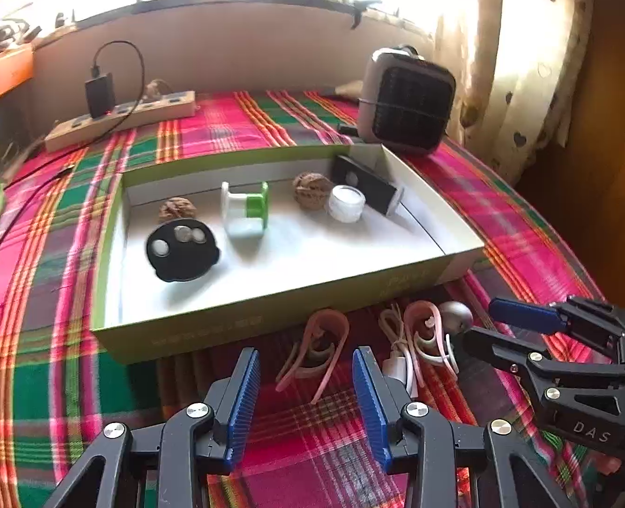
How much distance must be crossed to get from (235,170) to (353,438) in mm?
208

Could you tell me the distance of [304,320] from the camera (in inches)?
5.89

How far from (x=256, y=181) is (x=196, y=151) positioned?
98 mm

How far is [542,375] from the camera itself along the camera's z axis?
0.093m

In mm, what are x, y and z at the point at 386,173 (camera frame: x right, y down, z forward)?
(72, -79, 268)

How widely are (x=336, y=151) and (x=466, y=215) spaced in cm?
15.2

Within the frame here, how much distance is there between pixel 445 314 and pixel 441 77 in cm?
28.5

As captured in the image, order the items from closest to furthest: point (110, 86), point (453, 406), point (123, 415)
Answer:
point (123, 415) → point (453, 406) → point (110, 86)

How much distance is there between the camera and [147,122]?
0.338m

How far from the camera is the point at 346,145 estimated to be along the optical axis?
0.251 meters

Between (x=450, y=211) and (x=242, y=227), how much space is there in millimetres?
157

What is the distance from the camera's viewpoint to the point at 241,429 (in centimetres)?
7.4

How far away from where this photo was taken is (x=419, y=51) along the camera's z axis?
54.9 centimetres

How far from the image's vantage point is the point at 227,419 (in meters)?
0.069

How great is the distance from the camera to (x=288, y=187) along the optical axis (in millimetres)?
244

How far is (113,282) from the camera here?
0.135 meters

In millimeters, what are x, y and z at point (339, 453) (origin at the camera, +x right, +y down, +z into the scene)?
(13, 92, 109)

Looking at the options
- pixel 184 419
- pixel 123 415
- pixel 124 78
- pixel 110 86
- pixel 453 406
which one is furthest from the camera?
pixel 124 78

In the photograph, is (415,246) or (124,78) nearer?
(415,246)

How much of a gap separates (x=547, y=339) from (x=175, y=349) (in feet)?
0.896

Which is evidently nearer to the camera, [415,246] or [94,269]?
[94,269]

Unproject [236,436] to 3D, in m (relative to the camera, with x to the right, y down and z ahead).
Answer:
(-0.022, 0.052, 0.069)
